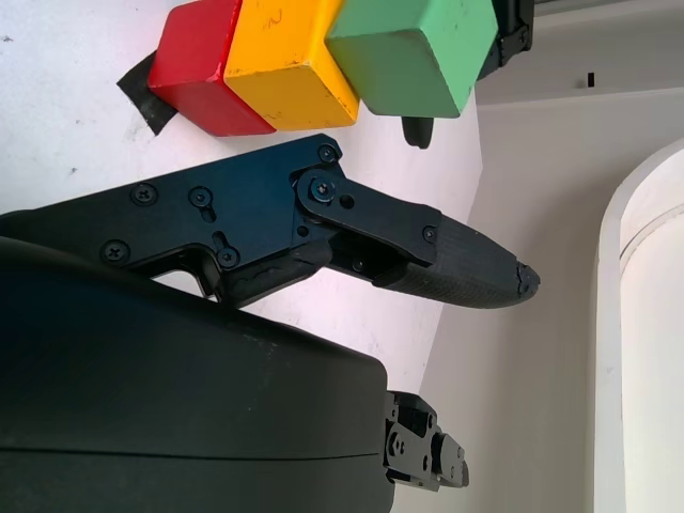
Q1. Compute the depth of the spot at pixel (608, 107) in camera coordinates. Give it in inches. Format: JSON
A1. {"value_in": 50.4}

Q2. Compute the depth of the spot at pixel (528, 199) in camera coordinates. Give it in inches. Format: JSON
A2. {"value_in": 44.2}

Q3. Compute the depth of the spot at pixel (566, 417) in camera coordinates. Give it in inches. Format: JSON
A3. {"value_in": 31.0}

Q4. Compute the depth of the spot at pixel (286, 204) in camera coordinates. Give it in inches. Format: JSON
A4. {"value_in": 3.5}

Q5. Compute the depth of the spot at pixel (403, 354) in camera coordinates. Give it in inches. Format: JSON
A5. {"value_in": 25.0}

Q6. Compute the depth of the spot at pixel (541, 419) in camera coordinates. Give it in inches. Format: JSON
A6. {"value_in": 31.3}

